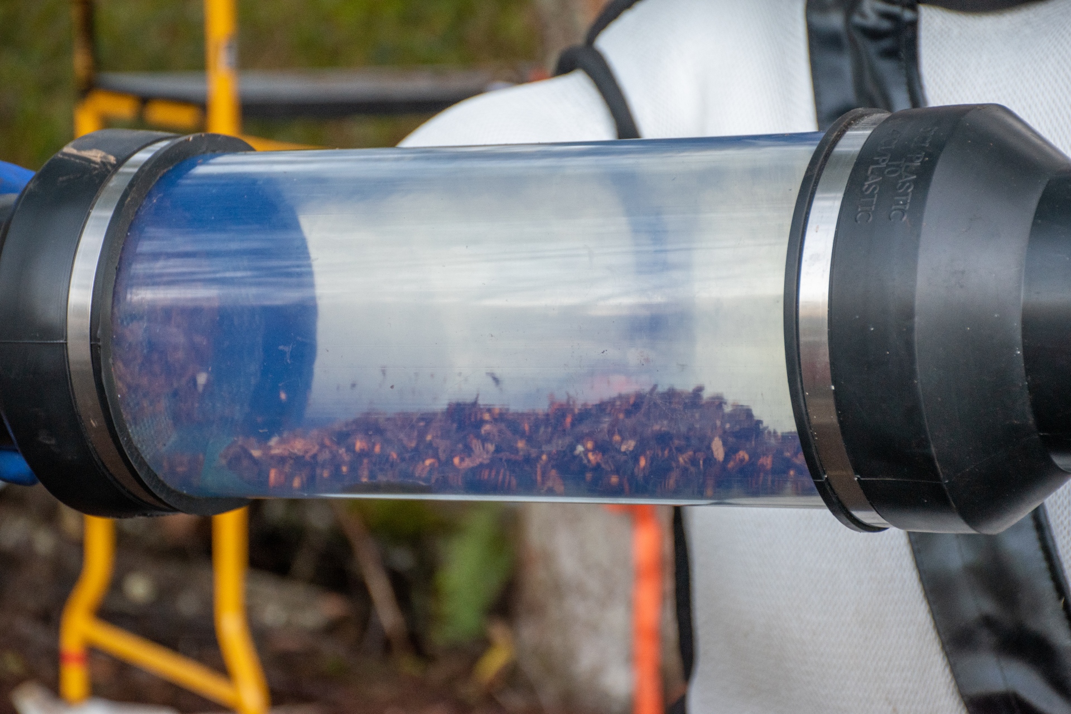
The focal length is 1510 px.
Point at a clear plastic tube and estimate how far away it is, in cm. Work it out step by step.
Location: (467, 321)
Endpoints: (108, 332), (777, 316)
Span in the image = √((777 - 108)² + (332 - 316)²) = 669 px
Actual span ≈ 28.0 cm
Distance from the camera = focal length × actual span / span in the image = 1510 × 28.0 / 669 = 63.2 cm
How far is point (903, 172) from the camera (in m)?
0.582
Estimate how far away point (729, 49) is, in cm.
72.0
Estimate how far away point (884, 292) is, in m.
0.573
